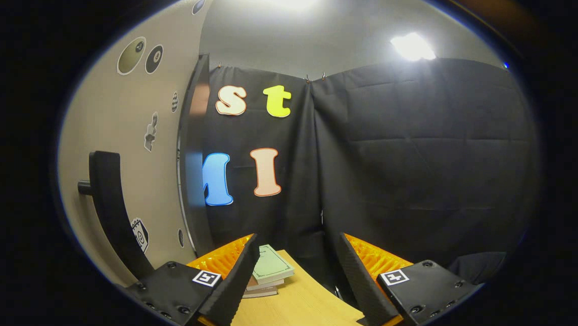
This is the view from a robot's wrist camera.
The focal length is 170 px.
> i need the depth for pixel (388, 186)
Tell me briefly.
Seen from the camera, pixel (388, 186) lies at a depth of 0.641 meters.
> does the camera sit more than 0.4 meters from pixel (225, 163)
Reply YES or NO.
YES.
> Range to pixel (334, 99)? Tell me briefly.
Pixel (334, 99) is at a depth of 0.906 meters.
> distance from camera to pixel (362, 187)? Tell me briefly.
The camera sees pixel (362, 187) at a depth of 0.736 meters.
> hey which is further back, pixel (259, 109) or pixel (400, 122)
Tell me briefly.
Depth comparison of pixel (259, 109) and pixel (400, 122): the farther is pixel (259, 109).
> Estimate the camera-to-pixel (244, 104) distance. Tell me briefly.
The distance from the camera to pixel (244, 104) is 0.860 meters.
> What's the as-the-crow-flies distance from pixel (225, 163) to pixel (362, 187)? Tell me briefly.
Measured point to point, pixel (225, 163) and pixel (362, 187) are 0.692 meters apart.
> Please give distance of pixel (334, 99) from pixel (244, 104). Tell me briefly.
The distance separating pixel (334, 99) and pixel (244, 104) is roughly 0.538 meters.
